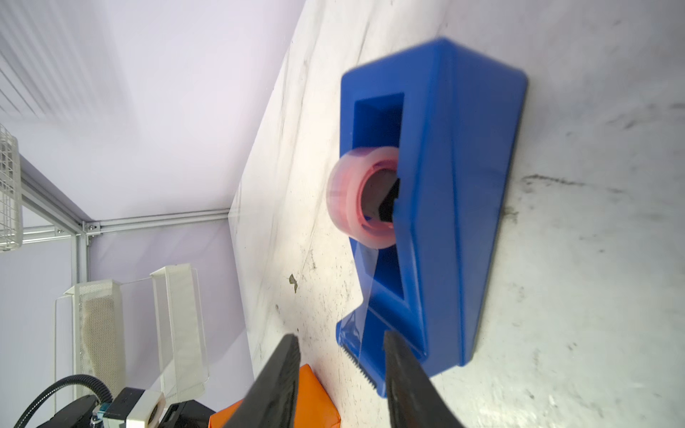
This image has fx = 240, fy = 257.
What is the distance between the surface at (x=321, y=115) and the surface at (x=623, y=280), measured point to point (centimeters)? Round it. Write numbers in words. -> twenty-five centimetres
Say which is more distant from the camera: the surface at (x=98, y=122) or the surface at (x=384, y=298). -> the surface at (x=98, y=122)
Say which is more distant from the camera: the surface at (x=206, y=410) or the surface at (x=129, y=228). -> the surface at (x=129, y=228)
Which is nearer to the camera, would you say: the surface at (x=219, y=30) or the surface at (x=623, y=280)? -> the surface at (x=623, y=280)
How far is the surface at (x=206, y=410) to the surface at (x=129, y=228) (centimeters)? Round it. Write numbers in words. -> sixty-five centimetres
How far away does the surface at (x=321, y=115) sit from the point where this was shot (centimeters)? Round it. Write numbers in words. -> twenty-seven centimetres
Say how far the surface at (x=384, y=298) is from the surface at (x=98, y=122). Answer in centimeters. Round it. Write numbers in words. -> fifty-one centimetres
